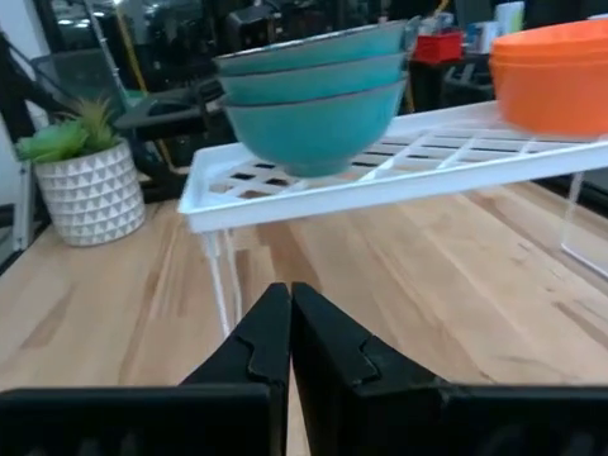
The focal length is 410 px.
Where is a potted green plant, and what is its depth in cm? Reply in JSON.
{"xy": [75, 151], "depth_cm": 55.7}
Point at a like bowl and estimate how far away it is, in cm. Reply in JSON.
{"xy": [305, 134], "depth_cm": 22.9}
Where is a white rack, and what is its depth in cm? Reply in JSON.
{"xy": [450, 151], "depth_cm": 27.5}
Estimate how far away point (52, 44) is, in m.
3.276
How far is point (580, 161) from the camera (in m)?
0.228
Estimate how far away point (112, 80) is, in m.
2.833
